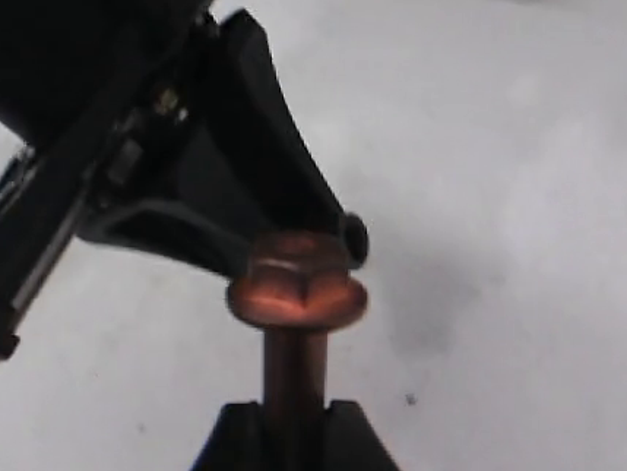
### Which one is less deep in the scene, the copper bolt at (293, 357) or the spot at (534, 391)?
the copper bolt at (293, 357)

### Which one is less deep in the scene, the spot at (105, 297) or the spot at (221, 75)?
the spot at (221, 75)

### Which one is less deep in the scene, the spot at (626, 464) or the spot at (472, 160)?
the spot at (626, 464)

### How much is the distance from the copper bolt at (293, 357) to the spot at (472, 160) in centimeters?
22.3 centimeters

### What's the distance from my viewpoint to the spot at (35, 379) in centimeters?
32.1 centimeters

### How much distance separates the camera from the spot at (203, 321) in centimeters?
31.0 centimeters

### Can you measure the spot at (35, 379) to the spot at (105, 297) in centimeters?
4.8 centimeters

